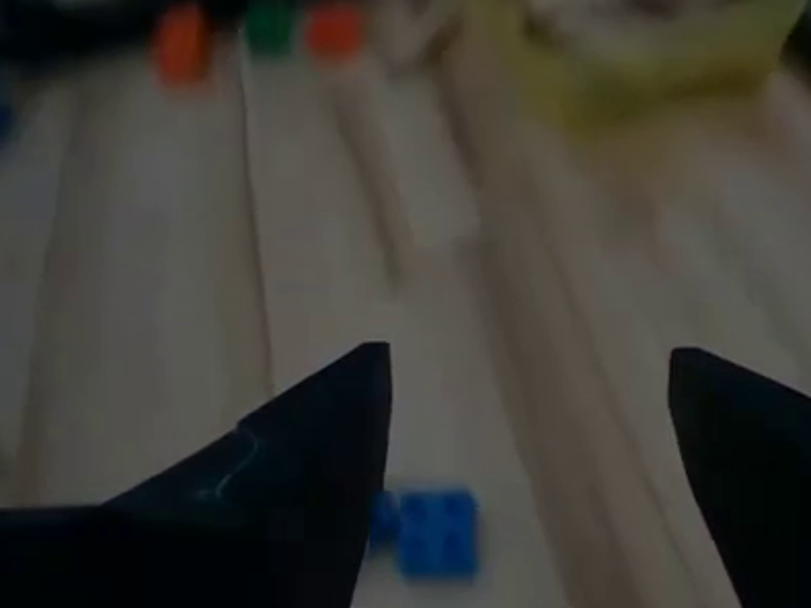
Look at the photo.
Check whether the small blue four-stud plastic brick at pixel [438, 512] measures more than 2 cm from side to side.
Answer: Yes
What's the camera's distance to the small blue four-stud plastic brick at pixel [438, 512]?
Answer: Maybe 28.4 cm.
